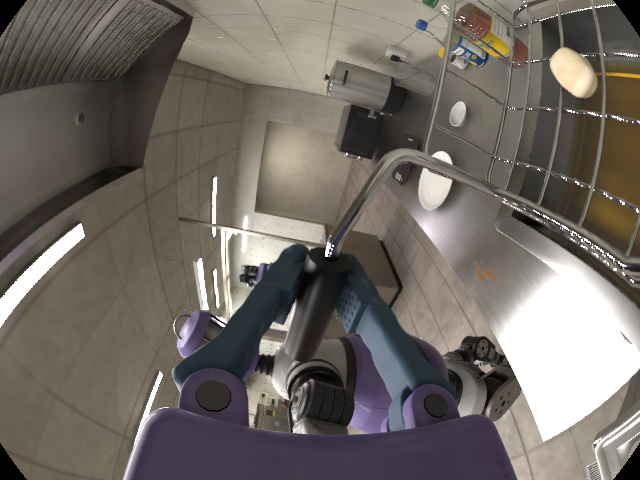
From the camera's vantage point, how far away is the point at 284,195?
7211mm

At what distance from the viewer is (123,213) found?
1.412 metres

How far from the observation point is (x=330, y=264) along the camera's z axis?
0.334 ft

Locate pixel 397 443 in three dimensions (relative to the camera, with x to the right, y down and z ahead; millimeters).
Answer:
(16, 42, 32)

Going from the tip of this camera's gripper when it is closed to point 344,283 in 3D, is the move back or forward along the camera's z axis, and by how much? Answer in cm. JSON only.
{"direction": "back", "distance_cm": 2.9}

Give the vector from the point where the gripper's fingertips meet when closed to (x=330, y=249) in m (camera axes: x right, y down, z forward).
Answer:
(0.005, -0.013, -0.032)

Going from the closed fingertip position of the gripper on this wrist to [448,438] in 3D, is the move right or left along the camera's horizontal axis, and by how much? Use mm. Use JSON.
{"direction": "right", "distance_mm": 30}

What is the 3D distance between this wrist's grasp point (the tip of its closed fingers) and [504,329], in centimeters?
43.4

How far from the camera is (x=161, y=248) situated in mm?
2175

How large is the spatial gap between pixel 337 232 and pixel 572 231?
100 mm

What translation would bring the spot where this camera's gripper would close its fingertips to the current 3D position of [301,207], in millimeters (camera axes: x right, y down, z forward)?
(-607, -1086, 7303)

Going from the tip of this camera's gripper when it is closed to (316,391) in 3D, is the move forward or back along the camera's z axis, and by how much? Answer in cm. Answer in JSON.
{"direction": "forward", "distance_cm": 19.2}

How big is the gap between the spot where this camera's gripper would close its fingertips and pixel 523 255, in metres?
0.428

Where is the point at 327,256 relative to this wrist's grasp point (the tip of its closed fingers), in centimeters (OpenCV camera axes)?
(0.4, -1.0, -3.1)

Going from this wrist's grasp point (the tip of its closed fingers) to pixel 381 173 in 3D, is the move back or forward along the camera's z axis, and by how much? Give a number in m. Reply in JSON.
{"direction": "back", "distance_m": 0.047}

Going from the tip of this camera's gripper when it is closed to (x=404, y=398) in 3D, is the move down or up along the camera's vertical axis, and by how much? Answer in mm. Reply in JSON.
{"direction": "down", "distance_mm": 35}

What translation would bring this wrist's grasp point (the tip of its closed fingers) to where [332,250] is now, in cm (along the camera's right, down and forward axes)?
(0.6, -1.3, -3.3)

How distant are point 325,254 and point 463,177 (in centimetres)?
7.5

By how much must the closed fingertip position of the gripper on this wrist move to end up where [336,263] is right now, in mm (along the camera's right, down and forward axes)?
(8, -7, -30)
